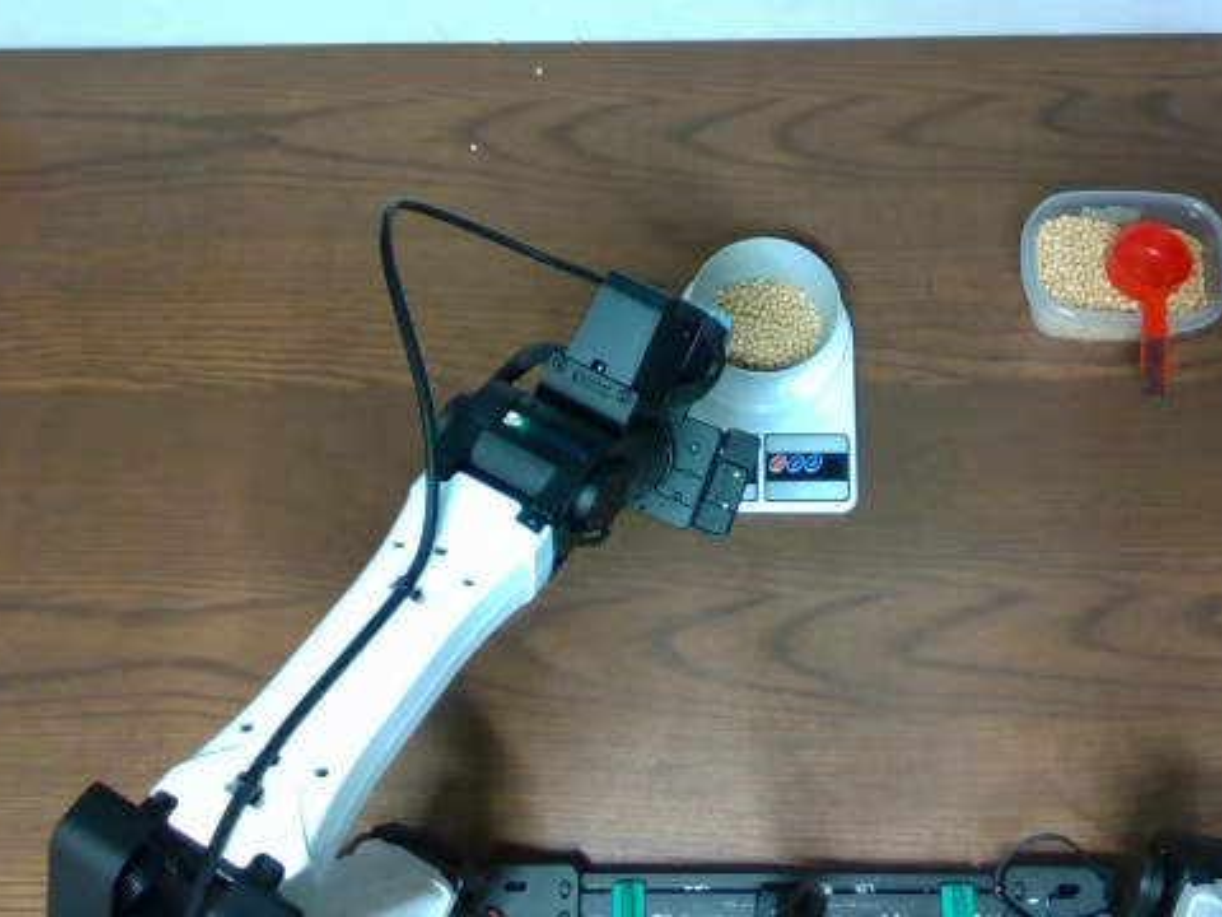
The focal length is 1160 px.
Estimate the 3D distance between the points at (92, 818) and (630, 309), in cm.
31.0
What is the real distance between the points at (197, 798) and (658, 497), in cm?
33.3
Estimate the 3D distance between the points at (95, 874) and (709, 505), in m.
0.39
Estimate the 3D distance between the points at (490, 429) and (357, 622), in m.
0.11
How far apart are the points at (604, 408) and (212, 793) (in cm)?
24.6
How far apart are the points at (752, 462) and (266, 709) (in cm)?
34.4
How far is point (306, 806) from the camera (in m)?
0.42
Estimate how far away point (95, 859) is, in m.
0.40
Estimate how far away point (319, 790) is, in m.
0.42
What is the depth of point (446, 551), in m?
0.48
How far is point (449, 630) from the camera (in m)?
0.47
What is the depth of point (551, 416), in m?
0.53
